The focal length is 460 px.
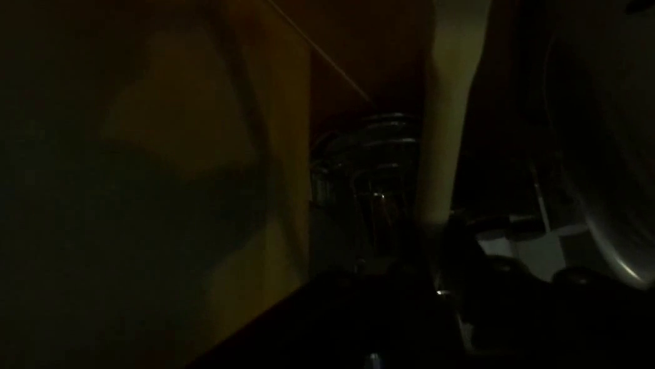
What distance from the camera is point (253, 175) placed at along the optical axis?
9.16 inches

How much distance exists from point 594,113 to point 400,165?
0.187 meters

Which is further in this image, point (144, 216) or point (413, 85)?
point (413, 85)

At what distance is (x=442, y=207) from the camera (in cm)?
15.2

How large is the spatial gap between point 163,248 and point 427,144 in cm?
11.0

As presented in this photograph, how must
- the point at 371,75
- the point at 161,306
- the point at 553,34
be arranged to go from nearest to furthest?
1. the point at 161,306
2. the point at 553,34
3. the point at 371,75

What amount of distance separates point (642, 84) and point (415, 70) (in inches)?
6.27

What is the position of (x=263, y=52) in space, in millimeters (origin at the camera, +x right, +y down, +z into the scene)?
(-37, -77, 269)

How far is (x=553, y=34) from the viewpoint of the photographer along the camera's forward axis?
0.258m

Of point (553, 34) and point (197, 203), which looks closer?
point (197, 203)

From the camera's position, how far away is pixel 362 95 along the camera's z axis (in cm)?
36.9

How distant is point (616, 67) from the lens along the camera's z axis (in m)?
0.226

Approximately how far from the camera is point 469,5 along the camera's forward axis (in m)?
0.116

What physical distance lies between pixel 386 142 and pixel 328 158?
59mm

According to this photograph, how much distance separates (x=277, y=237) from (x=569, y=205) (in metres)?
0.337

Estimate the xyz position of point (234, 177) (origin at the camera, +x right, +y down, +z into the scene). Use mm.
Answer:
(-44, -3, 221)

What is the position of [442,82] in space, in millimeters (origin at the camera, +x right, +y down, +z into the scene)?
(32, -29, 127)

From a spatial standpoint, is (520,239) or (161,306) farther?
(520,239)

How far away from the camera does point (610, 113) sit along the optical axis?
23.8cm

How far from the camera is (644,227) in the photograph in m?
0.245

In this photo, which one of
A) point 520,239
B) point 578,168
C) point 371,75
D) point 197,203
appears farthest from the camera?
point 520,239

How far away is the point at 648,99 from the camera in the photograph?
214 millimetres

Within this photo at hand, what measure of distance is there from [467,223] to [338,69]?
0.763 ft
